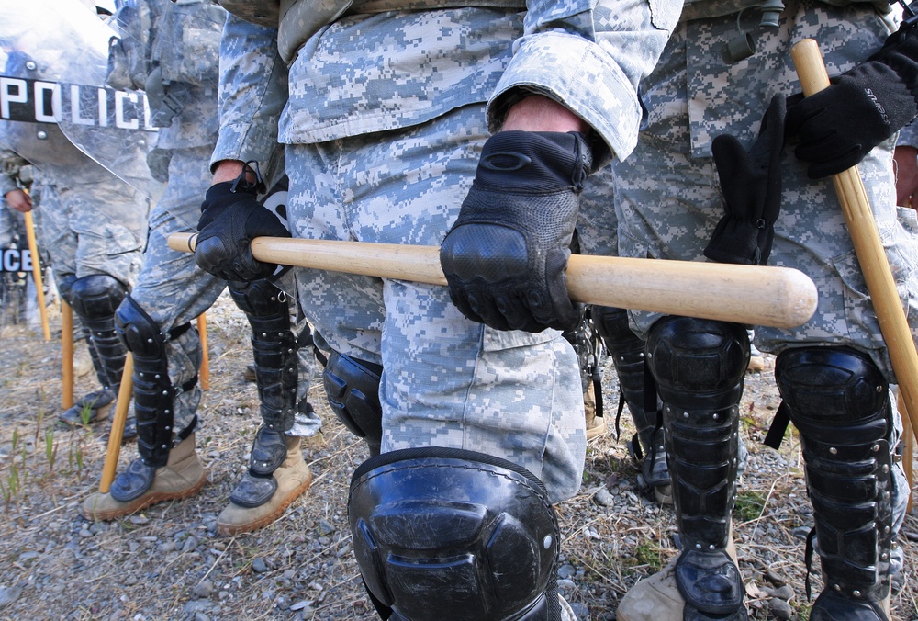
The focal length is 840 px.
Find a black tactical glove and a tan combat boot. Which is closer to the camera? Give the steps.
Black tactical glove: at (519, 232), depth ≈ 77.1 cm
Tan combat boot: at (161, 489), depth ≈ 173.4 cm
Comparison: 77.1 < 173.4
Closer to the camera: black tactical glove
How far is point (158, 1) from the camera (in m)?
1.87
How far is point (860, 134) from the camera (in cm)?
101.6
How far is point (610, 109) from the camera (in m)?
0.81
